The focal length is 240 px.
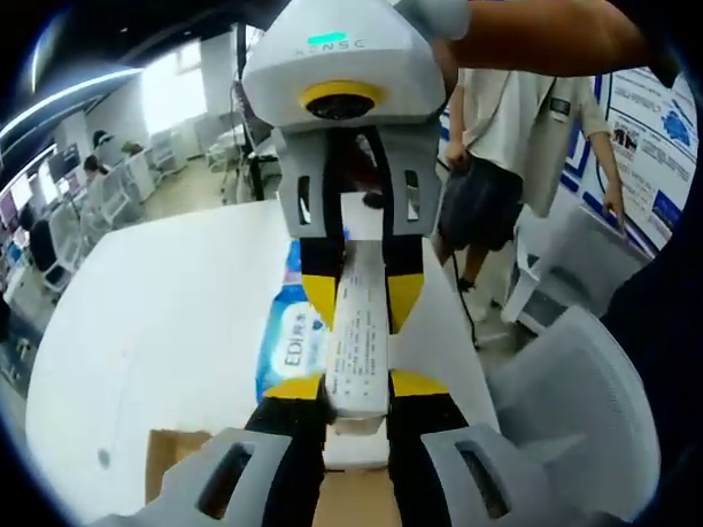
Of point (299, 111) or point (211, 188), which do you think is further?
point (211, 188)

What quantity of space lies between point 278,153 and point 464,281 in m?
1.353

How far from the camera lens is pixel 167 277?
1.376 feet

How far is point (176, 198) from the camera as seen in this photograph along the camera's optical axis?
100.71 inches

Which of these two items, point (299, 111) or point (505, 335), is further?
point (505, 335)

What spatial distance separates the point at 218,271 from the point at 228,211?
0.814ft

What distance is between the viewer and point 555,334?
7.51 inches

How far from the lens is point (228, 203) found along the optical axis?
224.6 centimetres

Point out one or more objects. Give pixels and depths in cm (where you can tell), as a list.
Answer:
- printed label (360, 338): 11.7 cm
- blue packet (290, 338): 28.3 cm
- white shirt (530, 117)

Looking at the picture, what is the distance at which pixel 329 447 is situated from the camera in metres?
0.215

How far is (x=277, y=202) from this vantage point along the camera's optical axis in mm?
619

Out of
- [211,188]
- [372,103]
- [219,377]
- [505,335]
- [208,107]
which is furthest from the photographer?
[208,107]

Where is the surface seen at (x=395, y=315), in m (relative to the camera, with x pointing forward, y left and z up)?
(0.143, -0.027, -0.031)

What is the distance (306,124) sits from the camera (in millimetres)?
99

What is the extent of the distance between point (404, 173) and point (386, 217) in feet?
0.087

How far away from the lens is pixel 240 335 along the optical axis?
0.326 metres

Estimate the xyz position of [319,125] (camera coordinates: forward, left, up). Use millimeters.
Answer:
(103, 16, 67)

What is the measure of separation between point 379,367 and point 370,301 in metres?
0.040
